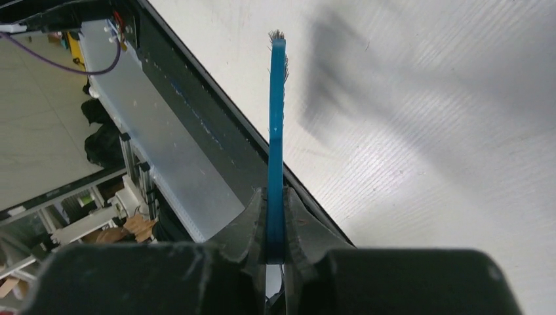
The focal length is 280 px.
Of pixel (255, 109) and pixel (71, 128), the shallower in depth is pixel (255, 109).
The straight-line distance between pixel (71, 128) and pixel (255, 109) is 290.6 cm.
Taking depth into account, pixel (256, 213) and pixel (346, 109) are 16.5 cm apart.
